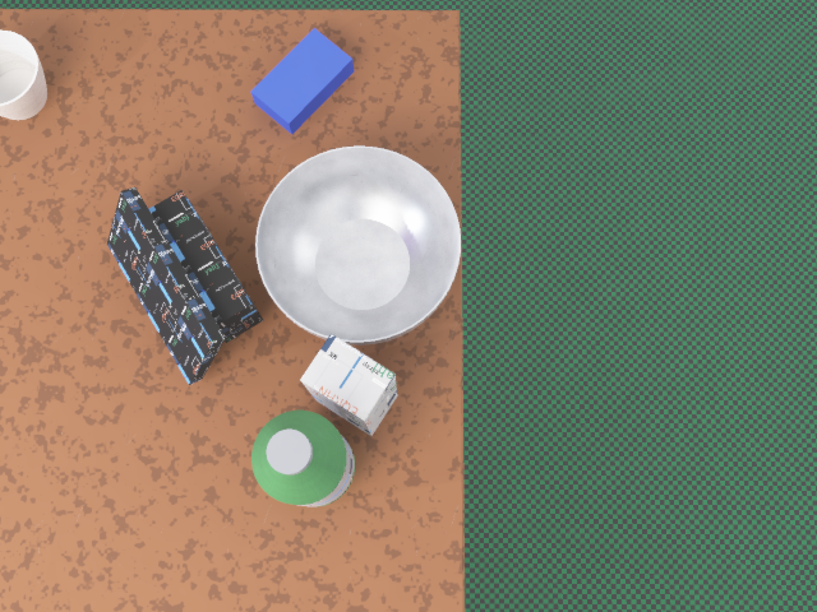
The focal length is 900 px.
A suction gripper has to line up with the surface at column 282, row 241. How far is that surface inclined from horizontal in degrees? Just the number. 51
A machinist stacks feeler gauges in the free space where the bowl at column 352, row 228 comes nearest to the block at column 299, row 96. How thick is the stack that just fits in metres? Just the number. 0.065
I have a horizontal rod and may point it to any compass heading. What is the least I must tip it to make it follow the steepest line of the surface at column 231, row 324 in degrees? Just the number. 89
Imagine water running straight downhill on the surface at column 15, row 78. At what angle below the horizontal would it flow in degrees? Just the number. 0
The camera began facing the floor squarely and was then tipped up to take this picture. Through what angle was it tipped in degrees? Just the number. 13
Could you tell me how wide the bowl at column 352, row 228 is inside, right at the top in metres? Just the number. 0.168
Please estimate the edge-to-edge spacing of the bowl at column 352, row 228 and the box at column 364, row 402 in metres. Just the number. 0.005
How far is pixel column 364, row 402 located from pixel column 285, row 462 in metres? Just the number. 0.084
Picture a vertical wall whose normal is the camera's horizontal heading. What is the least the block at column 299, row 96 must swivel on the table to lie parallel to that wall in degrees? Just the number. 49
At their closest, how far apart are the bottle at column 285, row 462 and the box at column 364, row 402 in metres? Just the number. 0.013
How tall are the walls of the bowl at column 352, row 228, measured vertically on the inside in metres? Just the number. 0.067
